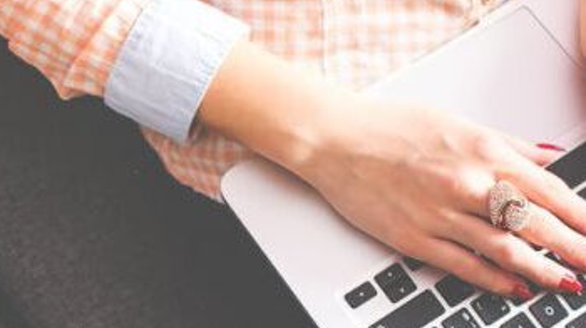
Operator: Is distance camera to point (546,131) smaller than 600 millimetres? (yes/no)
Robot: no
Operator: Depth of the light blue shirt cuff from the viewer in mm? No need to be exact. Reply in plain English.
Robot: The light blue shirt cuff sits about 863 millimetres away.
Operator: For this image, determine the depth of the keyboard key at pixel (407,320). (Unit: mm) No need to be exact. Reply in plain English.
Robot: 836 millimetres.
Operator: Point (218,27) is less than 500 millimetres from camera, true? (yes/no)
Robot: no
Operator: Estimate depth: point (96,111). (Unit: mm) No need to be exact. Reply in plain English.
Robot: 985 millimetres.
Operator: Checking: how far is point (437,189) from my camera right now in mm? No need to be exact. Reply in plain English.
Robot: Close to 839 millimetres.
